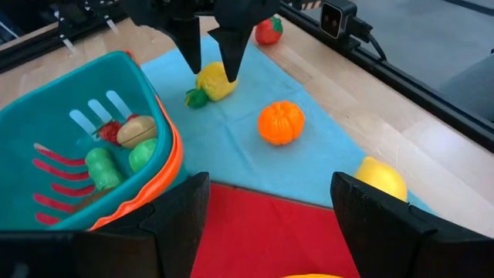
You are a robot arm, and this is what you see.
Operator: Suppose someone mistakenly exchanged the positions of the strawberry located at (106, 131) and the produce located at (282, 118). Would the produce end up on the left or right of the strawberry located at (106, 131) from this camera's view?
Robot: Left
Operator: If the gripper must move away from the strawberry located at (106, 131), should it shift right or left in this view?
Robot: Right
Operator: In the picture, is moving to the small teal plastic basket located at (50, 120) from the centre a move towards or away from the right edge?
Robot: Away from
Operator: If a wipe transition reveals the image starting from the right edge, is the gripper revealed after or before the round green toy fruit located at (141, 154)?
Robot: Before
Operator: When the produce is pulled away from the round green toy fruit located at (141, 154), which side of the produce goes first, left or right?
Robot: Right
